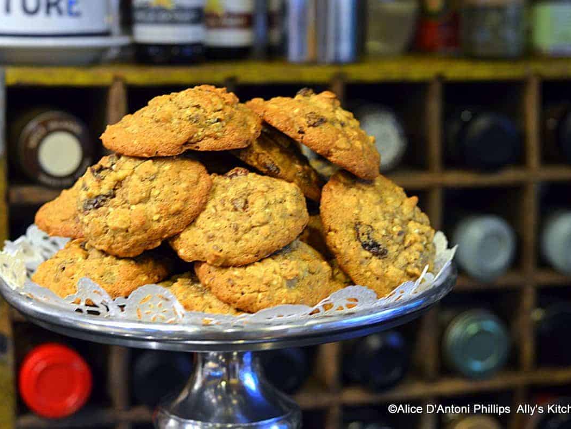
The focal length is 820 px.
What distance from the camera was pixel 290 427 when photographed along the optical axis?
69 centimetres

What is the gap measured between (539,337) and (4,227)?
90cm

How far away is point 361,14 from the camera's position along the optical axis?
138 centimetres

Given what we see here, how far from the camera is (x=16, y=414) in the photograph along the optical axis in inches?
48.5

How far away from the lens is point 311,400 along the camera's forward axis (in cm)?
133

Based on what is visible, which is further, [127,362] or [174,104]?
[127,362]

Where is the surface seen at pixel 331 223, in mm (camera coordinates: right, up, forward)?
(38, -7, 685)

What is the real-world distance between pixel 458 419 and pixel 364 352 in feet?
0.86

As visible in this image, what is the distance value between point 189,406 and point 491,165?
82 cm

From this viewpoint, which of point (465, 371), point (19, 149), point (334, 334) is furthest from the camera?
point (465, 371)

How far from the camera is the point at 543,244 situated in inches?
56.8

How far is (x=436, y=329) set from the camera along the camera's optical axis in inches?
55.4

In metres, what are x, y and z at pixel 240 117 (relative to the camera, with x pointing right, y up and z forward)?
(-0.04, 0.08, 0.67)

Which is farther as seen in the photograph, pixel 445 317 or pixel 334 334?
pixel 445 317

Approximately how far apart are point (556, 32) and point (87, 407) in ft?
3.36

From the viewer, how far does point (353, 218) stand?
2.24 ft

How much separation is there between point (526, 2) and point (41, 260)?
3.39ft

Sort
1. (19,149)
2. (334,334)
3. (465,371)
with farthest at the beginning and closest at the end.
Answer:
1. (465,371)
2. (19,149)
3. (334,334)

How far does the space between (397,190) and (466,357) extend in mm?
730

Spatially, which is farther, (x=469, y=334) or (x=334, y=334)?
(x=469, y=334)

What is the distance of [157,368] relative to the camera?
1240mm

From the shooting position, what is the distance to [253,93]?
1.38 meters

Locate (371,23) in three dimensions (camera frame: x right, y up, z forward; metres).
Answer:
(0.16, 0.35, 1.54)
